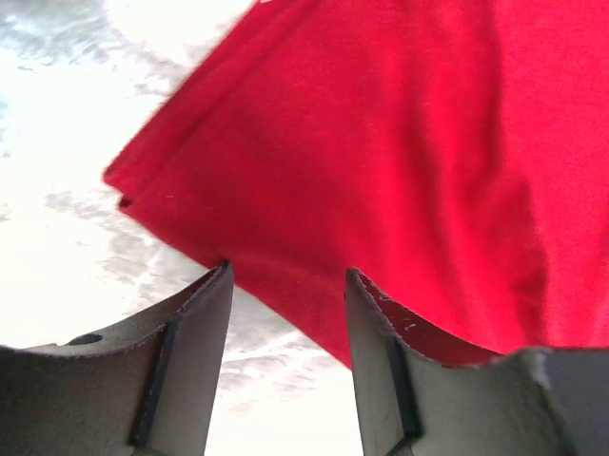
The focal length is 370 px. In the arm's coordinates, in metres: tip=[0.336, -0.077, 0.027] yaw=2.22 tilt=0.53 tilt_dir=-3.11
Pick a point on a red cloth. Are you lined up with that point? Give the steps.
Red cloth: pixel (417, 142)
Going straight down, the gripper lands at: (278, 255)
Gap right in the image ≈ 0.060 m
Gap up in the image ≈ 0.046 m
Image right, in the arm's axes = (cos(yaw), sin(yaw)) = (cos(2.22), sin(2.22)) = (-0.605, 0.797)
Image up, in the arm's axes = (-sin(yaw), cos(yaw)) = (-0.797, -0.605)
Move = gap right × image right + gap up × image up = 0.060 × (-0.605, 0.797) + 0.046 × (-0.797, -0.605) = (-0.073, 0.020) m
New position = tip + move = (0.336, -0.077) + (-0.073, 0.020) = (0.263, -0.057) m
Length of the move = √((-0.073)² + 0.020²) = 0.076 m
Lined up (within 0.02 m)? 0.076 ≥ 0.02, so no
